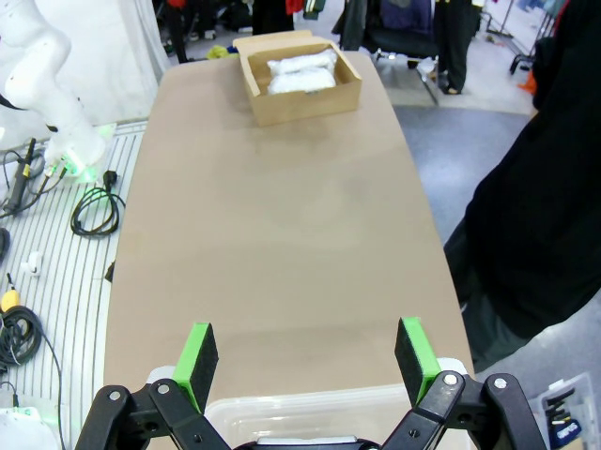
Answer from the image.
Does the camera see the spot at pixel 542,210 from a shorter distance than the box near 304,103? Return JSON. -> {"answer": true}
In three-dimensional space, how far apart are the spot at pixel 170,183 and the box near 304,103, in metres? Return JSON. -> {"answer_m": 0.333}
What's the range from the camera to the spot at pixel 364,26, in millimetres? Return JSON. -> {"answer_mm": 1957}
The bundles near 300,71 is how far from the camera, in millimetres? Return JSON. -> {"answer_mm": 744}
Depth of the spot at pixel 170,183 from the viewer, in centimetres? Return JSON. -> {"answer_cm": 65.6}
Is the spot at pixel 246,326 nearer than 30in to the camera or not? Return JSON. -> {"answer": true}
